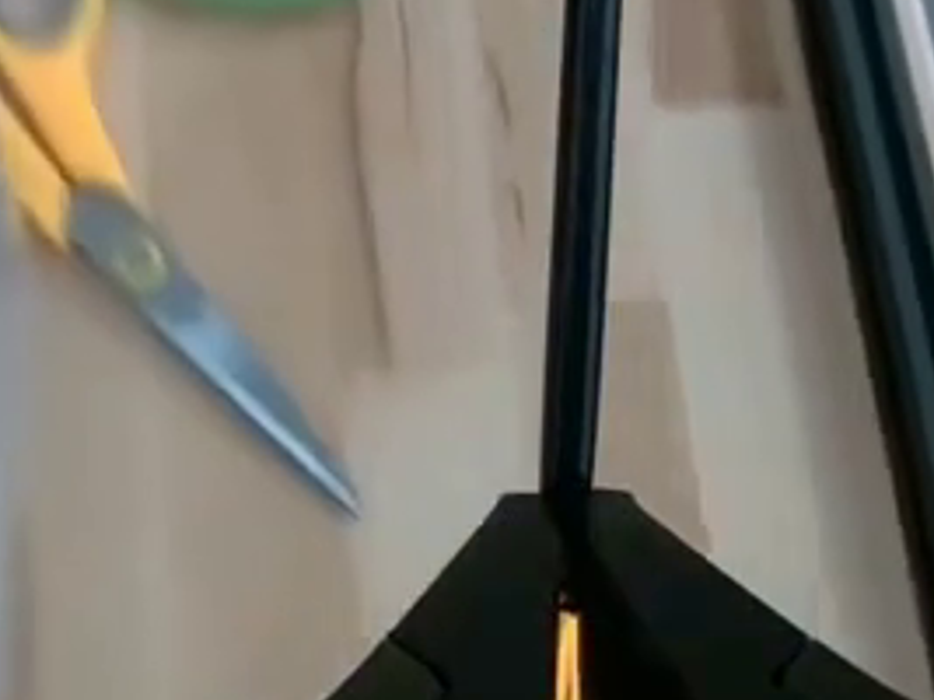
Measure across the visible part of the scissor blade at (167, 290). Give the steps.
Actual size ≈ 9.1 cm
Endpoints: (73, 196), (330, 453)
Apparent size = √((330 - 73)² + (453 - 196)²) = 363 px
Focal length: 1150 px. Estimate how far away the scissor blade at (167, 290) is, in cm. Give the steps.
Depth = focal length · actual size / apparent size = 1150 · 9.1 / 363 = 28.8 cm
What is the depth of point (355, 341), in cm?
29.0
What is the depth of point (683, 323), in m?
0.305
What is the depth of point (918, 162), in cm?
31.0
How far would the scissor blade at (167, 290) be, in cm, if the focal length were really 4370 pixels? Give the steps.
Depth = focal length · actual size / apparent size = 4370 · 9.1 / 363 = 109.6 cm
